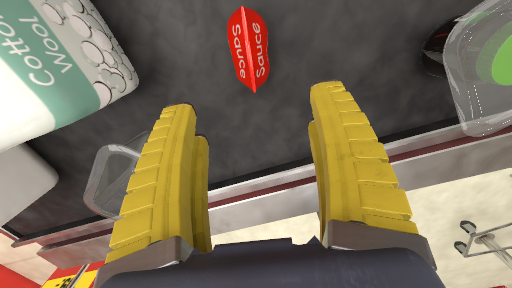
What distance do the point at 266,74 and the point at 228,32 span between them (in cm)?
7.5

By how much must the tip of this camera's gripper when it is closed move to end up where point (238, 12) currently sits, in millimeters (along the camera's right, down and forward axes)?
(-19, -138, 79)

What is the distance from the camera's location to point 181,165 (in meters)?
0.09

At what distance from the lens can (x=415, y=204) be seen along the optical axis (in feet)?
5.59

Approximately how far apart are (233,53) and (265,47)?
0.05 meters

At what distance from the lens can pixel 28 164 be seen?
361 mm

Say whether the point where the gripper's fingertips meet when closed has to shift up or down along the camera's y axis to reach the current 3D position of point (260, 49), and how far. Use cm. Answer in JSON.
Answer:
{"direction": "up", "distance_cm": 10.8}

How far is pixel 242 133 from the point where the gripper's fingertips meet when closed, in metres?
0.23

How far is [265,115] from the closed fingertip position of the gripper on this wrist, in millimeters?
215

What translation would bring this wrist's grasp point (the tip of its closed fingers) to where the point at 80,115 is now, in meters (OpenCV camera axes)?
(-0.198, -0.014, 0.068)

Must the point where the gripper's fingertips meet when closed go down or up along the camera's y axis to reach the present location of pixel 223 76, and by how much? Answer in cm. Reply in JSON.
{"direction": "up", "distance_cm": 9.6}

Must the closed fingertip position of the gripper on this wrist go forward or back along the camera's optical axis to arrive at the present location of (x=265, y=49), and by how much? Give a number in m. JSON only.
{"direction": "forward", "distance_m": 0.119}

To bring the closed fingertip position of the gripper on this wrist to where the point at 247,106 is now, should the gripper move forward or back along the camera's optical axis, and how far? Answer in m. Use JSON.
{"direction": "forward", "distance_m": 0.202}

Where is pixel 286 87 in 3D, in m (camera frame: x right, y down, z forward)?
(0.054, -0.099, 0.330)

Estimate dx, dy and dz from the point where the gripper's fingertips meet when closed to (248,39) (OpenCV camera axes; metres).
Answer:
(-0.008, -0.108, 0.082)

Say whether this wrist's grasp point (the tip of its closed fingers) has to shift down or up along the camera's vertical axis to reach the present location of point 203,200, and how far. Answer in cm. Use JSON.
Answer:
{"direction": "down", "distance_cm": 5.2}

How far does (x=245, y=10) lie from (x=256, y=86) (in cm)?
8.7

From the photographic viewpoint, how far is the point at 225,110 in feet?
1.15

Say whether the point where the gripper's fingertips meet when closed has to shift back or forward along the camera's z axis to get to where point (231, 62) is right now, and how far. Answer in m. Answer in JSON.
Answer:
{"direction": "forward", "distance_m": 0.164}

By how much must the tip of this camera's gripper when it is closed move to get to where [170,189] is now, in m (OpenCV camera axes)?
(-0.034, 0.038, -0.067)
